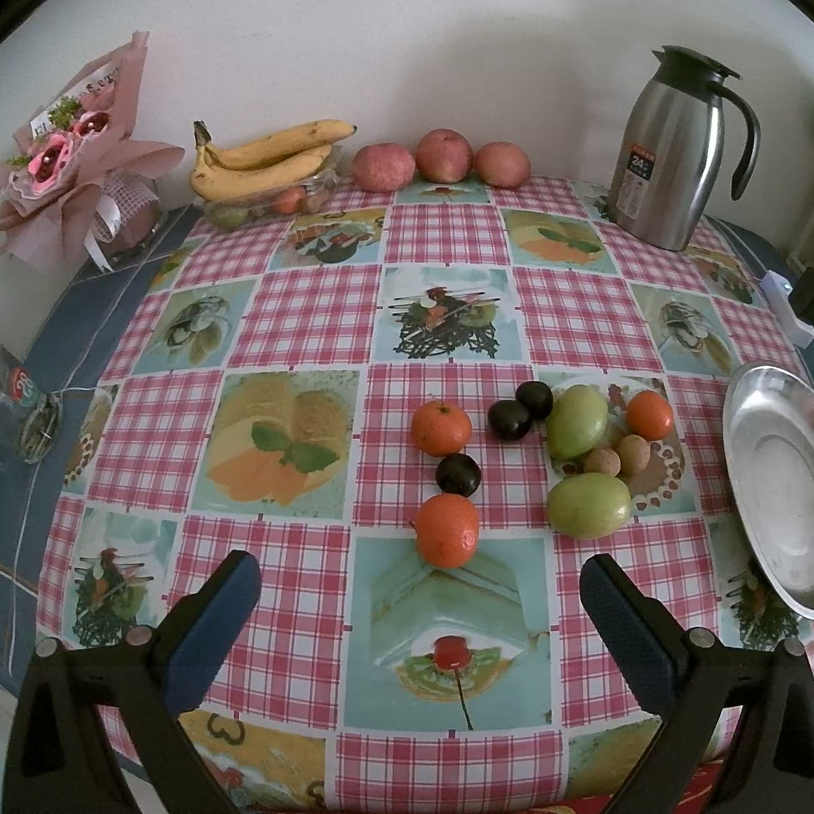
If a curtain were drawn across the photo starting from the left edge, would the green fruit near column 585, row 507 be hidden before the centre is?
No.
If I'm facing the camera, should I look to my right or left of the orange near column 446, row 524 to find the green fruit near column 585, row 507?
Left.
